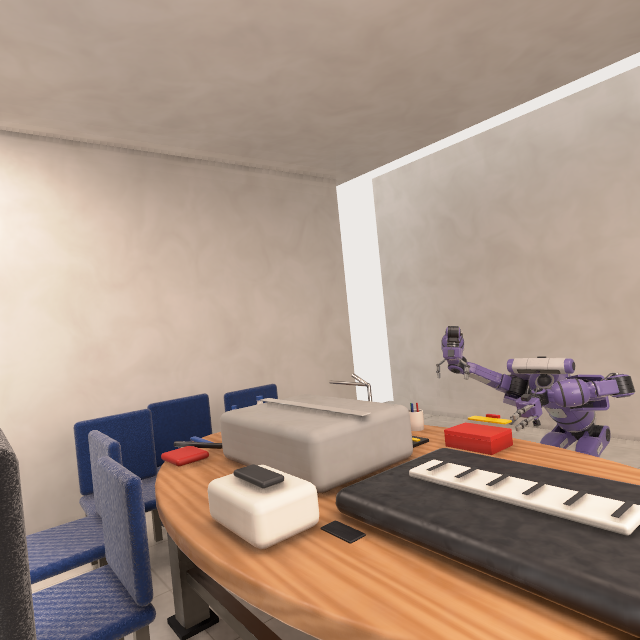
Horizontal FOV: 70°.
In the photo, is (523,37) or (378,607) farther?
(523,37)

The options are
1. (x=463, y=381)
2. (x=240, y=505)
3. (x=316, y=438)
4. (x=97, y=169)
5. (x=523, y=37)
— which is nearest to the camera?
(x=240, y=505)

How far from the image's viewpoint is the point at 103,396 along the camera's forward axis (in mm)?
3638

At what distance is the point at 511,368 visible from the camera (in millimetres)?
2548

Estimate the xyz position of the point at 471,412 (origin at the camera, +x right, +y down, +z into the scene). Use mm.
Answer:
(1775, 1084, 5350)

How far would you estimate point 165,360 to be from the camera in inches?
155.96

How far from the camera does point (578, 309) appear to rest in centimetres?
434.3

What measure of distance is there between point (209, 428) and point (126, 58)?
2471mm

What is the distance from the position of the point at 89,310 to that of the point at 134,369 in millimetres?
592

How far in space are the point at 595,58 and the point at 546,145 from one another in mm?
1356

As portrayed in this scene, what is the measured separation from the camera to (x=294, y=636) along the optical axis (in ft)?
6.486

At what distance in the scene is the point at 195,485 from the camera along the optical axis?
177.8cm

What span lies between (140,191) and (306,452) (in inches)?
125.72

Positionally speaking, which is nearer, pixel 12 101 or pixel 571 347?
pixel 12 101

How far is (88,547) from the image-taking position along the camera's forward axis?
6.785ft

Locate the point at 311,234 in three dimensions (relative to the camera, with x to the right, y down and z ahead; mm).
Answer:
(-94, -944, 5043)

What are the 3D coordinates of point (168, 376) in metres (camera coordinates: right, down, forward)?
(-1.317, 0.491, 3.970)

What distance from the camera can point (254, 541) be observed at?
121.1 cm

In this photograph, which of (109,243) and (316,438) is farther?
(109,243)

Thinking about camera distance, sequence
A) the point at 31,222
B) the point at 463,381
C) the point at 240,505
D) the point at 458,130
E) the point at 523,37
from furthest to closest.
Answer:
the point at 463,381 > the point at 458,130 > the point at 31,222 > the point at 523,37 > the point at 240,505

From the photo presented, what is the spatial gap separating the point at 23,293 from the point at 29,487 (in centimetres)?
140.7

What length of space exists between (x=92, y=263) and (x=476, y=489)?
341.3cm

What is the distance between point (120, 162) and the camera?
3823 millimetres
